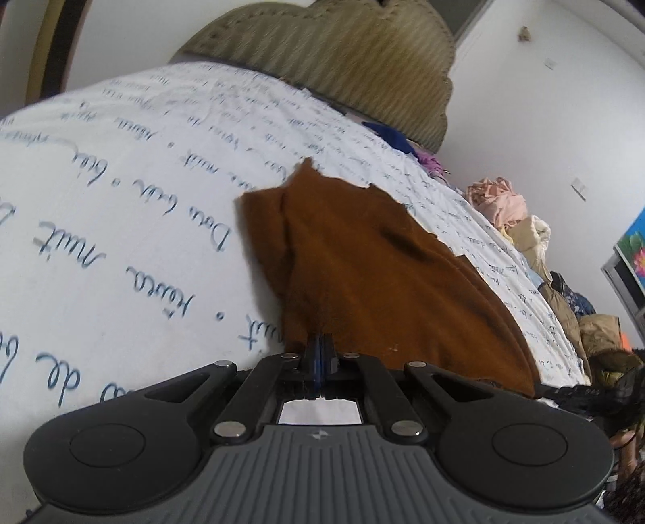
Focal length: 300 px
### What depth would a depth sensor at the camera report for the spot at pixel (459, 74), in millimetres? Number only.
1647

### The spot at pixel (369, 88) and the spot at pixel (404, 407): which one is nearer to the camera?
spot at pixel (404, 407)

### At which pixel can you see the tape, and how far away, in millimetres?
not found

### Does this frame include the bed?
yes

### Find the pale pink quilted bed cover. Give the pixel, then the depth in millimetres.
no pale pink quilted bed cover in this image

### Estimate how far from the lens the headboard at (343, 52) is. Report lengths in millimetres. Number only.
1105

